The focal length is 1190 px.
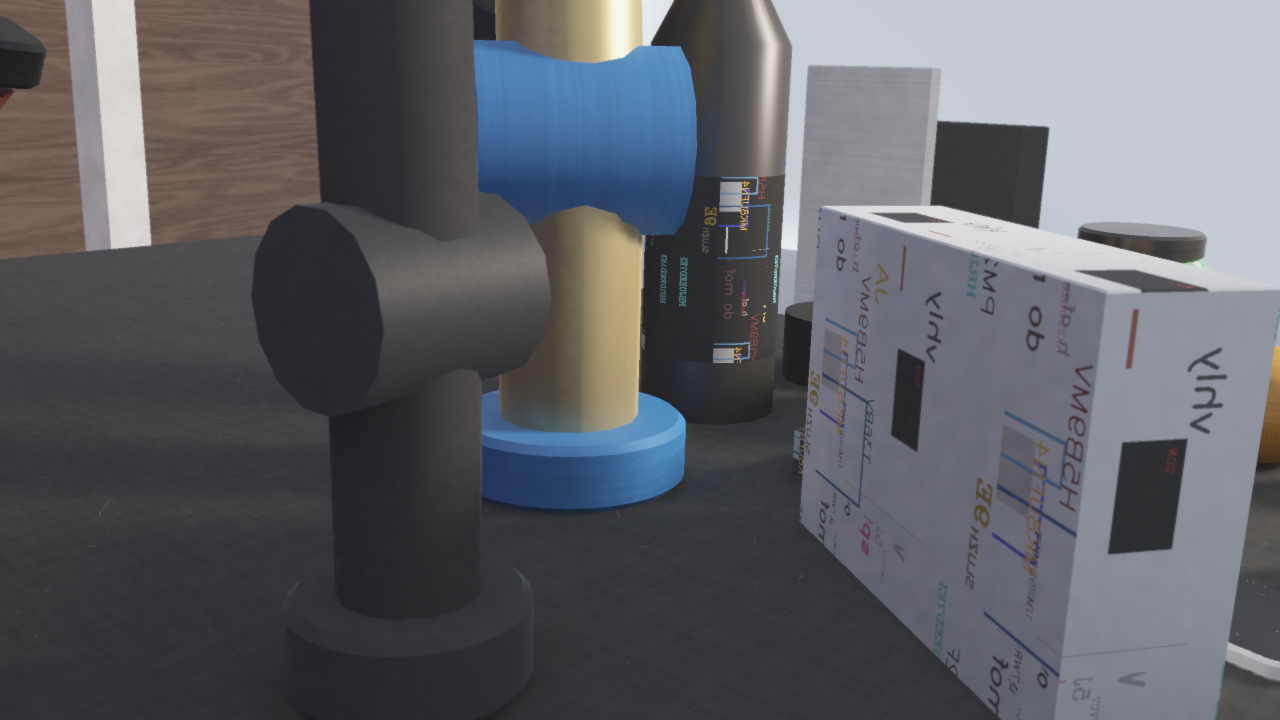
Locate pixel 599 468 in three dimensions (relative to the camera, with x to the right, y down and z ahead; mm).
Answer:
(-20, 54, 586)

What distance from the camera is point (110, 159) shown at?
5.448 ft

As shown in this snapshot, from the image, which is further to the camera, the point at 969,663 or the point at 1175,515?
the point at 969,663

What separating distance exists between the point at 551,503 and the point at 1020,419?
26.3cm

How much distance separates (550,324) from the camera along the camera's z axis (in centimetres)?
59.3

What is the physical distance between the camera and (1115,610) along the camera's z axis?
1.234 ft

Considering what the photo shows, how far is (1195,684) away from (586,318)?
0.318m

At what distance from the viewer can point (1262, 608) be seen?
1.601ft

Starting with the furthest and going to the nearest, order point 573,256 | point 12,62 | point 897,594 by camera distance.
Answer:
point 12,62, point 573,256, point 897,594

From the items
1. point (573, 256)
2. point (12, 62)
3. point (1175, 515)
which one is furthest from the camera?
point (12, 62)

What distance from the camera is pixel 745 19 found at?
2.296 ft

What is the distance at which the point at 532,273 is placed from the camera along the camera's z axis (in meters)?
0.398

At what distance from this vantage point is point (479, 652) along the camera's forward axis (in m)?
0.392

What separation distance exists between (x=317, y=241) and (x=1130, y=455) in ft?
0.843

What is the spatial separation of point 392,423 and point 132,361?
1.848 ft

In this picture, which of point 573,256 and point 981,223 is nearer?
point 981,223

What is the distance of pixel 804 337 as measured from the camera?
2.754 ft

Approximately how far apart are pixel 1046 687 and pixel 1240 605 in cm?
15.7

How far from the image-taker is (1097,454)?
360mm

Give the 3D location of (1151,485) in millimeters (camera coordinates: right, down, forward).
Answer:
(158, 39, 368)

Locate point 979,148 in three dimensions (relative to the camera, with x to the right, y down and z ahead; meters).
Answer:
(0.882, -0.549, 3.086)

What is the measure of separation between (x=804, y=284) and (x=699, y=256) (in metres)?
2.215

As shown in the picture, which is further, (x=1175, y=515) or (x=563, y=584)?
(x=563, y=584)
